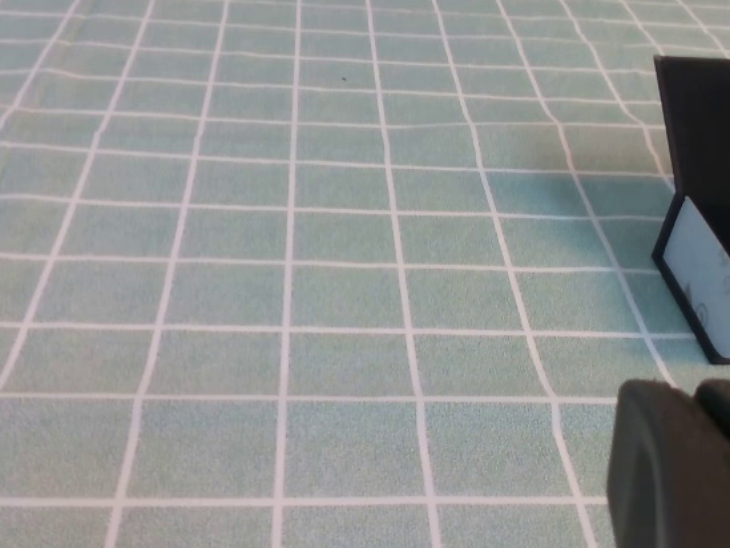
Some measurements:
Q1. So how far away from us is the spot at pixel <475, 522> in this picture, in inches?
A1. 10.0

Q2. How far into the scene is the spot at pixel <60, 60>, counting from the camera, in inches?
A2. 18.8

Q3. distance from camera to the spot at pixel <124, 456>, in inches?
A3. 10.4

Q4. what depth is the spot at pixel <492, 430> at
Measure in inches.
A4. 11.1

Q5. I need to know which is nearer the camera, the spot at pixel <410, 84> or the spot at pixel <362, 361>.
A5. spot at pixel <362, 361>

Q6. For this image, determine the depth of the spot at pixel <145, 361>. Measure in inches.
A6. 11.7

